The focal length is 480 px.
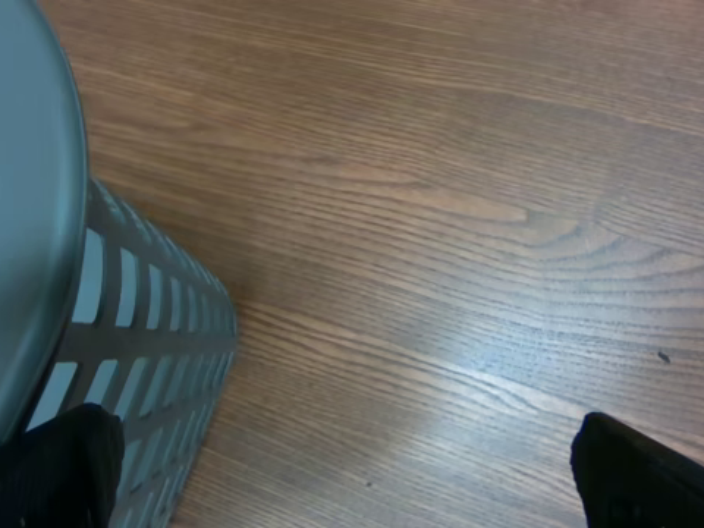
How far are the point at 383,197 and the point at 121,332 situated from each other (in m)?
0.253

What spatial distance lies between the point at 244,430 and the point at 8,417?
0.285 m

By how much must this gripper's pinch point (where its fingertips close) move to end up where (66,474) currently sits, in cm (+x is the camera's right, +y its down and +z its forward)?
(-4.7, 0.2, -1.5)

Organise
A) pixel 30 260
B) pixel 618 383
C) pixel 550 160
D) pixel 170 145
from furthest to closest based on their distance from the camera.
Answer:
pixel 170 145, pixel 550 160, pixel 618 383, pixel 30 260

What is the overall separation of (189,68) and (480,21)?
0.799 feet

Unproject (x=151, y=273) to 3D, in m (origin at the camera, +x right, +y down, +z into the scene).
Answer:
(-0.070, 0.003, 0.166)

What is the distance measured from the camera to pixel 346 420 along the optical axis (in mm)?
339

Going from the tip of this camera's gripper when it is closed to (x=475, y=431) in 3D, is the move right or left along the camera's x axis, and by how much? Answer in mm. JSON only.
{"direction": "right", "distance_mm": 88}

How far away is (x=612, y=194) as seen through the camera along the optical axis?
1.157 feet

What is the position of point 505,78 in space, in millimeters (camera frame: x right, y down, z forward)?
(121, -146, 376)

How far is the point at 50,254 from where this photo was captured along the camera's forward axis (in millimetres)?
80

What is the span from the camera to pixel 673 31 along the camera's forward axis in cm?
37.2

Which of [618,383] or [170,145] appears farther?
[170,145]

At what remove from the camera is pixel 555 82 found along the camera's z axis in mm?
372

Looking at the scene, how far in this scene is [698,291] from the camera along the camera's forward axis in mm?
336

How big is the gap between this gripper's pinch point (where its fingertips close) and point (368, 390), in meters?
0.253

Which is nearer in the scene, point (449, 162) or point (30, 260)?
point (30, 260)

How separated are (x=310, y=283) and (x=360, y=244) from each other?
0.048 m

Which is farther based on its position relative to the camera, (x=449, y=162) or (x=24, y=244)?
(x=449, y=162)

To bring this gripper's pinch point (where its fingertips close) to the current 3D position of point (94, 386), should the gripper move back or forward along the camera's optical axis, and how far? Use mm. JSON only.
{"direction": "forward", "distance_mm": 41}

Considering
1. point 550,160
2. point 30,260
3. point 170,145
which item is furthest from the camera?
point 170,145

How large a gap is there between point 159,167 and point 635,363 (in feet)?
1.268

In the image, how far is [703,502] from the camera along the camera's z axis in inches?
2.53

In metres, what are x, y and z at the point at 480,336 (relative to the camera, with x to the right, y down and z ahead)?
(0.091, 0.052, 0.341)

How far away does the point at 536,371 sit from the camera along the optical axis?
334 mm

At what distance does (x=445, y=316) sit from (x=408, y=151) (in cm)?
12.9

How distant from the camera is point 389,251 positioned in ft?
1.173
